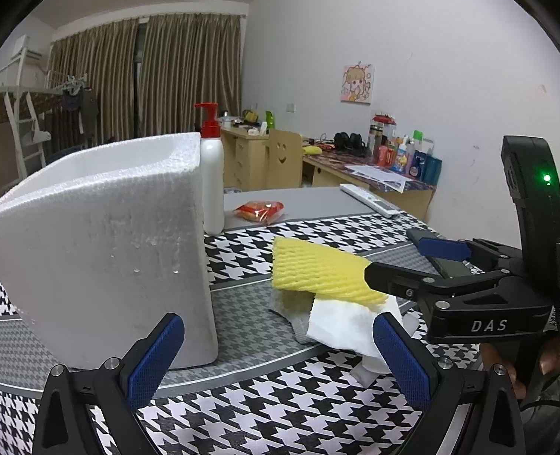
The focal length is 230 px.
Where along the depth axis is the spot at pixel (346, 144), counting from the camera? 130.3 cm
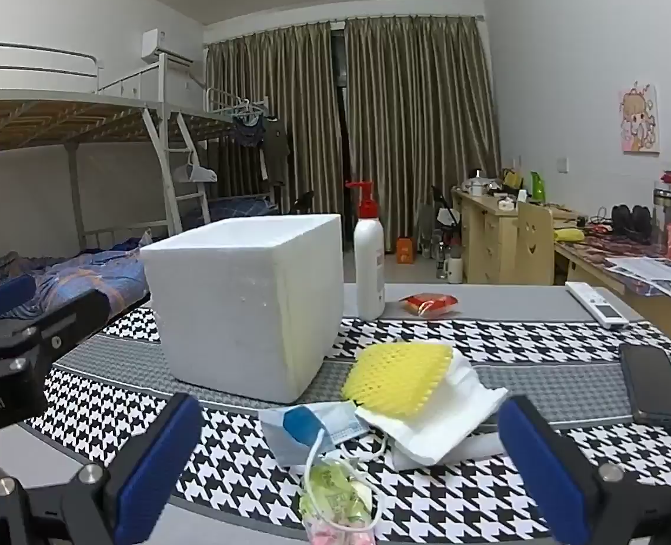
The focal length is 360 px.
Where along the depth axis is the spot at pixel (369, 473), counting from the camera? 24.9 cm
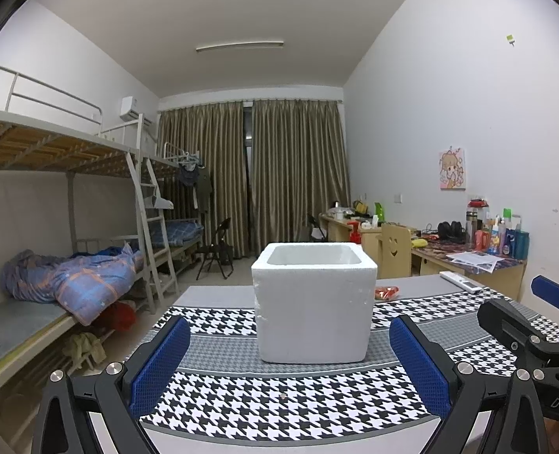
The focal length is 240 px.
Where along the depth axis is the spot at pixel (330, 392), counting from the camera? 26.3 cm
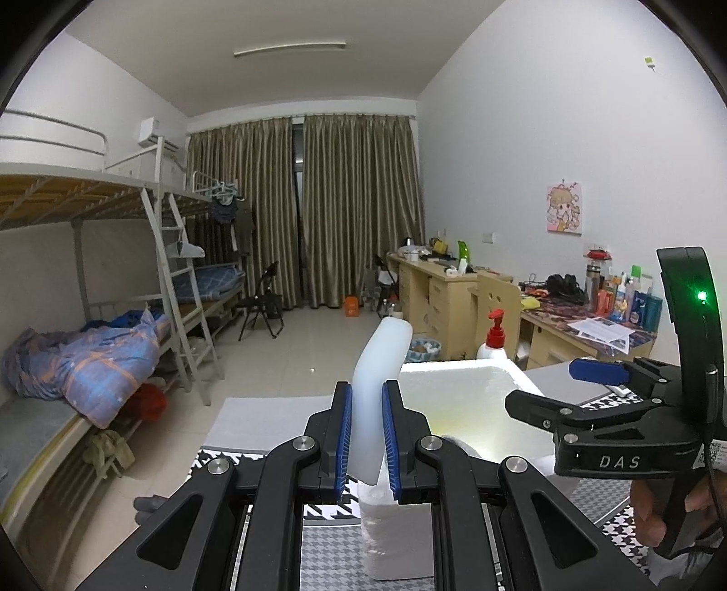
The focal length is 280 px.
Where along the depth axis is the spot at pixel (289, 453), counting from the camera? 7.1 cm
